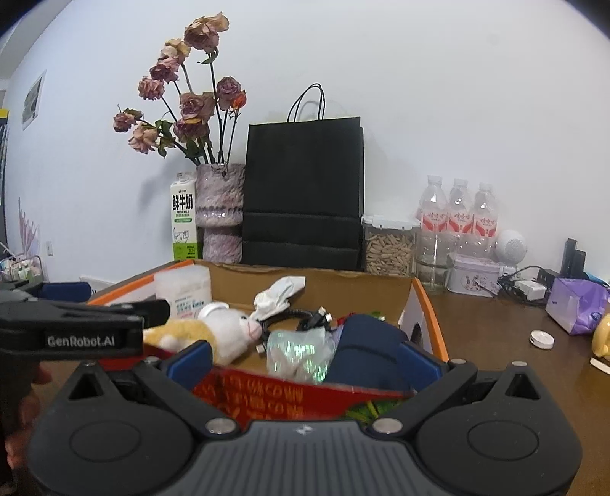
Relative to the camera, is the point at 101,133 farther off than the point at 363,62?
Answer: yes
How far back from the lens is the point at 295,111? Use centimeters.
Answer: 59.1 cm
Find the distance between the point at 286,235 and the point at 479,174. Use centimeters.
Answer: 46.7 cm
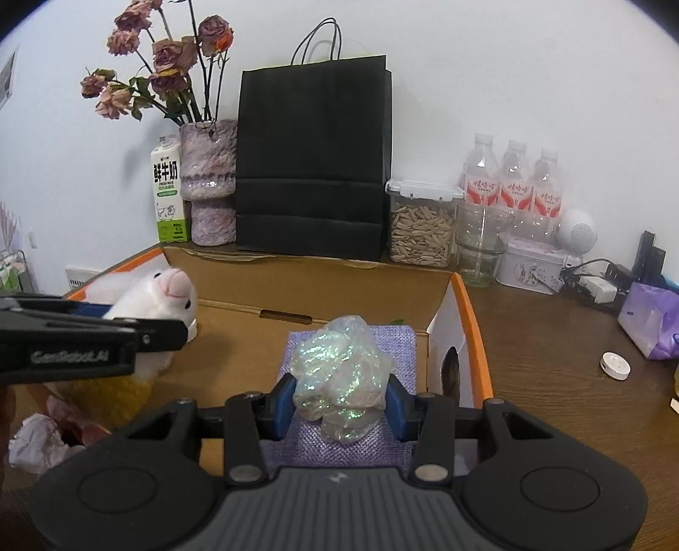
Relative to the camera, is the point at 260,72 farther off than the point at 105,290?
Answer: yes
How far back from the lens is the point at 143,151? Use centimeters.
Answer: 62.2 cm
Find the distance between the point at 357,160 and the point at 143,151. Use centimeters.
Answer: 59.3 cm
